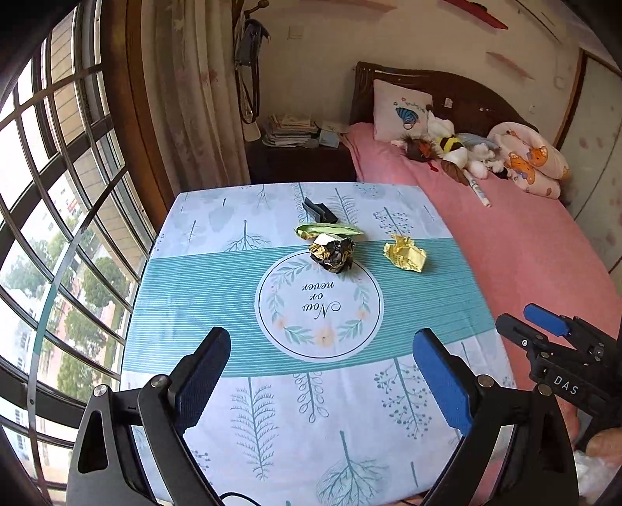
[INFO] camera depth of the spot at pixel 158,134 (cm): 61
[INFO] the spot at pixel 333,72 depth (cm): 108
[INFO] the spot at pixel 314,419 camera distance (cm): 27
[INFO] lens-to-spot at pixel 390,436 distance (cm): 25
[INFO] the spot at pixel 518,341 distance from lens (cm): 13
